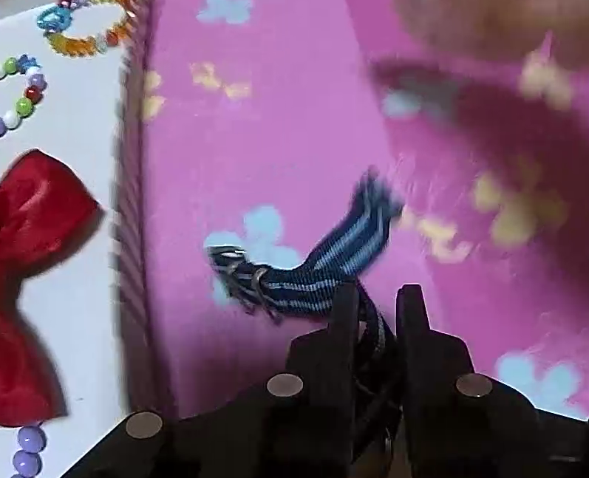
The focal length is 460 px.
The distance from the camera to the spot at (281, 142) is 0.194m.
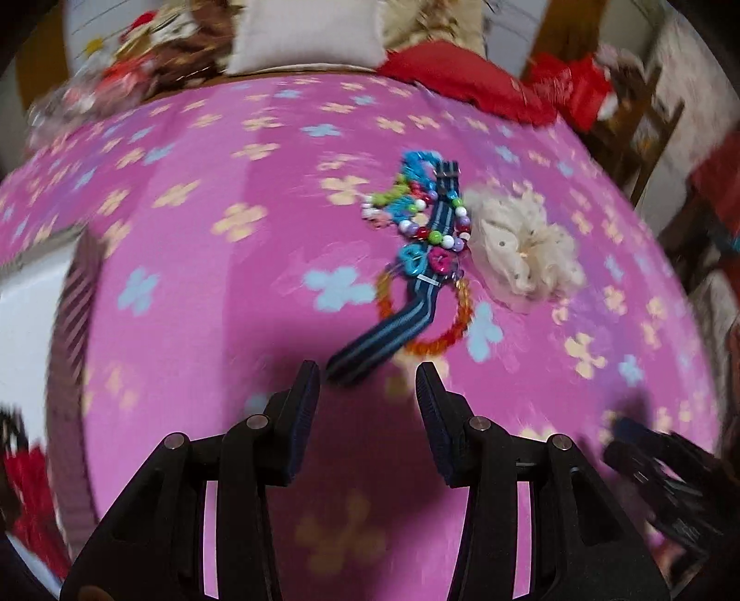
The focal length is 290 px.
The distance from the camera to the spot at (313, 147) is 0.259m.
